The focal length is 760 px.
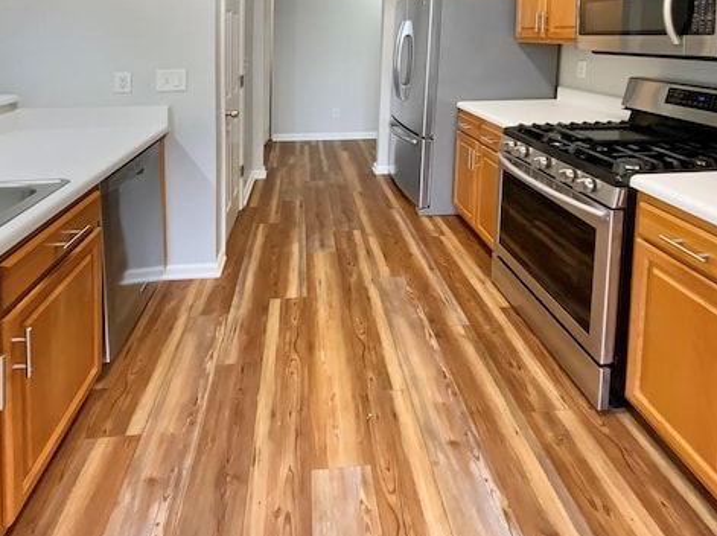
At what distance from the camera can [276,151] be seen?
8.67m

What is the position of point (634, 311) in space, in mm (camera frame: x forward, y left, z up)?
(2382, -870, -137)

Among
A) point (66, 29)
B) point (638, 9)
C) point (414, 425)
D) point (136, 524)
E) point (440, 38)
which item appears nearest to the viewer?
point (136, 524)

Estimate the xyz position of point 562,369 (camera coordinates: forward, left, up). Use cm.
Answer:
(292, -79, -39)

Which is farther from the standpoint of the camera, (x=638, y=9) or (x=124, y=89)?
(x=124, y=89)

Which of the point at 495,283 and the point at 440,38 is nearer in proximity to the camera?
the point at 495,283

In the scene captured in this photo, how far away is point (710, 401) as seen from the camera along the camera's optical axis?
1931 millimetres

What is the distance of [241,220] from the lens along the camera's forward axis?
5.38 metres

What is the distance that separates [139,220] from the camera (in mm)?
3309

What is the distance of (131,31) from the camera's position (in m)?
3.69

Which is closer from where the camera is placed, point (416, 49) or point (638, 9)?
point (638, 9)

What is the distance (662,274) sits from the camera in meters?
2.17

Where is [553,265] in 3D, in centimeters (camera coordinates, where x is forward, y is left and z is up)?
(302, -78, 1)

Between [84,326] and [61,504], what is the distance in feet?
1.88

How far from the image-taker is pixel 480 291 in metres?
3.89

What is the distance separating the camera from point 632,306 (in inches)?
94.2

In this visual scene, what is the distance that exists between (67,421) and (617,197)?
1.80m

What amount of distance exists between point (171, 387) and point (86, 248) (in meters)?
0.66

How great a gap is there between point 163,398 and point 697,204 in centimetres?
184

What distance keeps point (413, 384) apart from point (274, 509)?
0.91 metres

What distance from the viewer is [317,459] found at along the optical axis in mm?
2301

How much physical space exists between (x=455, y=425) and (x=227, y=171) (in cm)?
262

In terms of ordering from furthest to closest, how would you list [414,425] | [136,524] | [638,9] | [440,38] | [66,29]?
[440,38], [66,29], [638,9], [414,425], [136,524]
